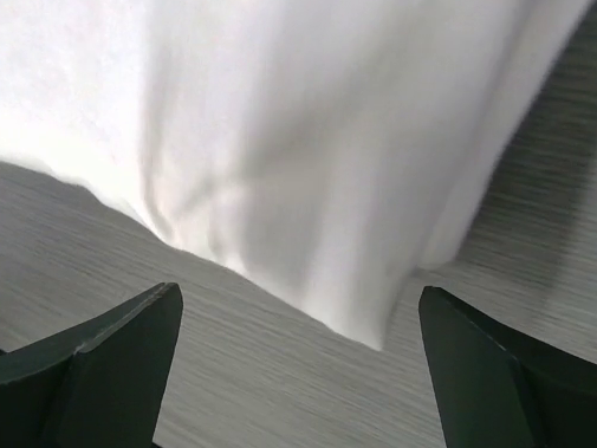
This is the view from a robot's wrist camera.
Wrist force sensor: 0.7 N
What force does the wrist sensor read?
0.7 N
Please report the distance between the lens and the spot at pixel 519,277. [centimetres] Format: JSON
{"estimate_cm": 15.3}
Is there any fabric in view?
Yes, a white cloth is in view.
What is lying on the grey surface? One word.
Cloth
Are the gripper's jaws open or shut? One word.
Open
